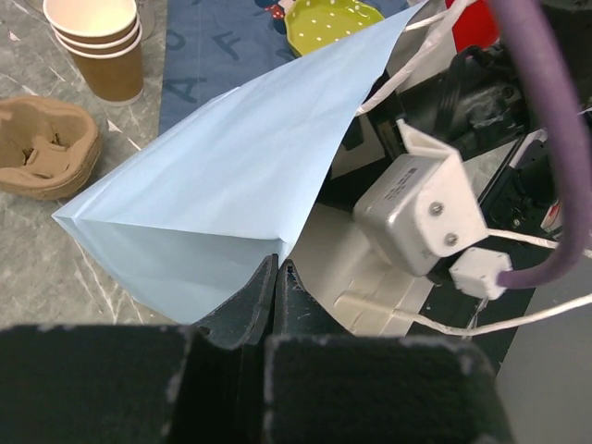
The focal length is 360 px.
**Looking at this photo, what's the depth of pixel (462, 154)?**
207 millimeters, roughly.

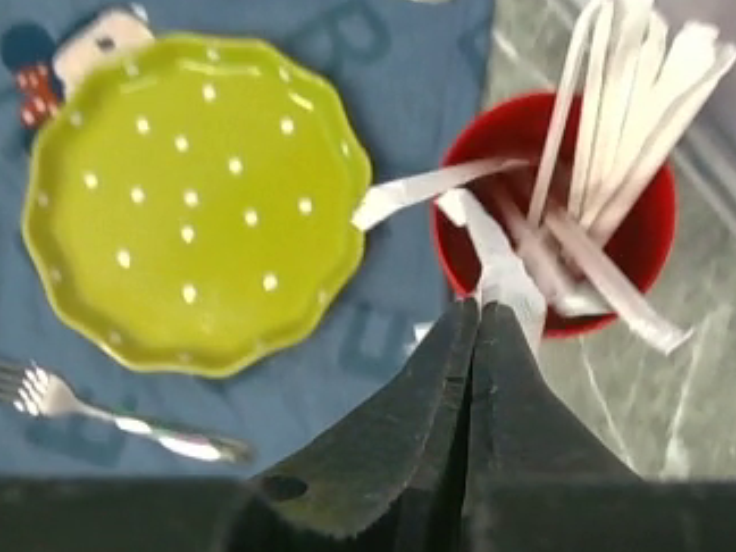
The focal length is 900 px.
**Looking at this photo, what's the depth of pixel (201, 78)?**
544 millimeters, roughly.

